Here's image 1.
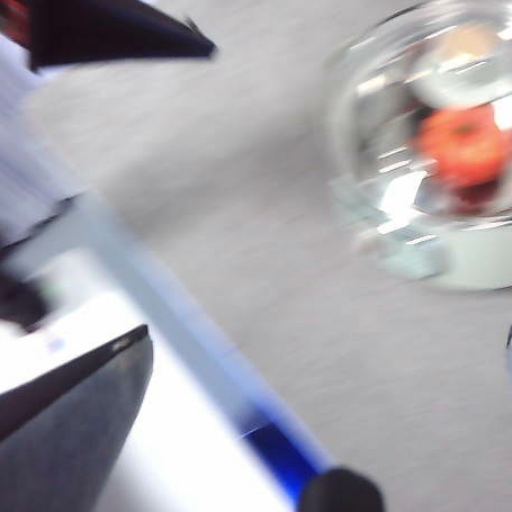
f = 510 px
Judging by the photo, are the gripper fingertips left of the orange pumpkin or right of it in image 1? left
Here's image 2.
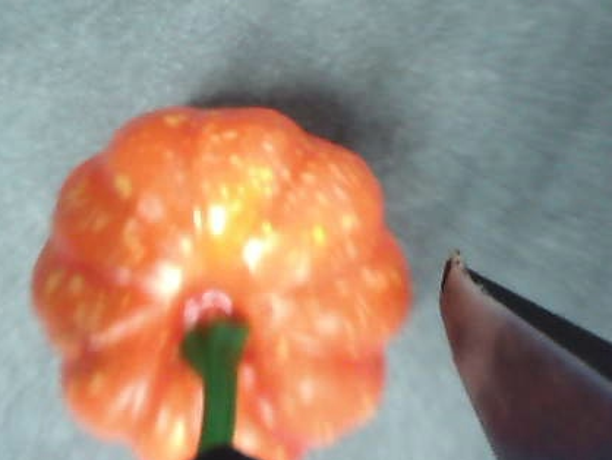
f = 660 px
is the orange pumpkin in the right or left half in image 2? left
